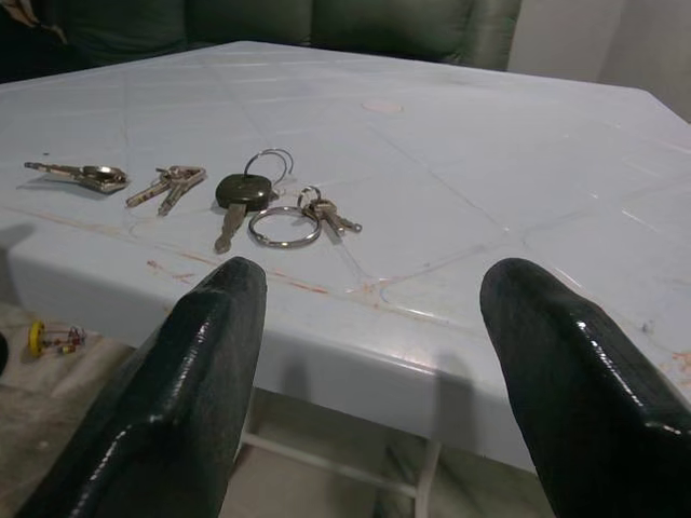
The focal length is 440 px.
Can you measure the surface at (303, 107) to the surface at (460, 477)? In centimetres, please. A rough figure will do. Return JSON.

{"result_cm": 80}

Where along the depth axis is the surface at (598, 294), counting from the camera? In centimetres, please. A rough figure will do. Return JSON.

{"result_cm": 22}

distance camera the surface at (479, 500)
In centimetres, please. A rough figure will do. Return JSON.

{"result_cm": 86}

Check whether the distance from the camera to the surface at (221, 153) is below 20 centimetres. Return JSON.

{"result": false}

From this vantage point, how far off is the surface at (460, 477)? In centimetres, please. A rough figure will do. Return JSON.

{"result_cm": 90}

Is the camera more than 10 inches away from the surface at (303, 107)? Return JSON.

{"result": true}

